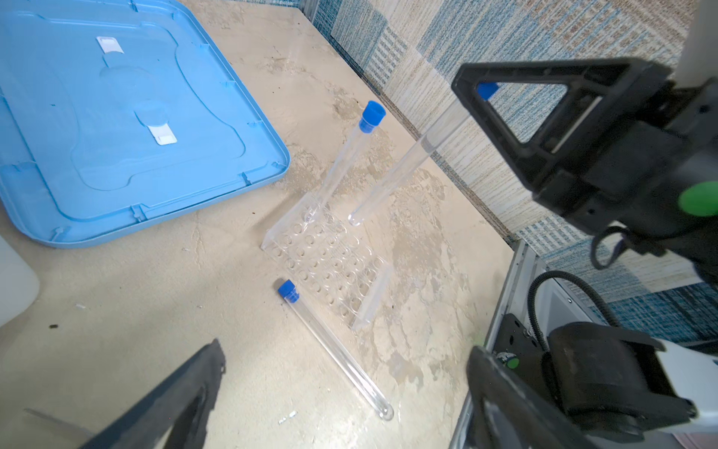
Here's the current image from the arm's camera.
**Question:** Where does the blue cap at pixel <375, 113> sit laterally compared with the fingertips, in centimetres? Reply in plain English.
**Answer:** Relative to the jaws, the side-to-side position of the blue cap at pixel <375, 113> is 2.6 centimetres right.

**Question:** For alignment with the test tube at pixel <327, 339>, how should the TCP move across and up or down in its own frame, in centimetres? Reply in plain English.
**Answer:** The in-plane displacement from the gripper axis to the test tube at pixel <327, 339> amounts to 1.5 centimetres left and 13.3 centimetres down.

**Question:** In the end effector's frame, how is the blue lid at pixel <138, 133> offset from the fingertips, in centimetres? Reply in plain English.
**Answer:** The hand-frame displacement from the fingertips to the blue lid at pixel <138, 133> is 21.6 centimetres left, 4.2 centimetres up and 21.8 centimetres forward.

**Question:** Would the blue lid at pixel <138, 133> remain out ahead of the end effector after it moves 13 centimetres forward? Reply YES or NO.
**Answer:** YES

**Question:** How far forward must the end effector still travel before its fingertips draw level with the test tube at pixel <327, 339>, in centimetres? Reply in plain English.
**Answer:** Depth-wise, along the approach, the test tube at pixel <327, 339> lies in front of the fingers by 11.7 centimetres.

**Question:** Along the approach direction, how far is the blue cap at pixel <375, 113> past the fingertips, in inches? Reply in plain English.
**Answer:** Depth-wise, along the approach, the blue cap at pixel <375, 113> lies in front of the fingers by 5.8 inches.

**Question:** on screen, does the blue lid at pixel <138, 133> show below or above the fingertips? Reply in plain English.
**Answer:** In the image, the blue lid at pixel <138, 133> is above the fingertips.

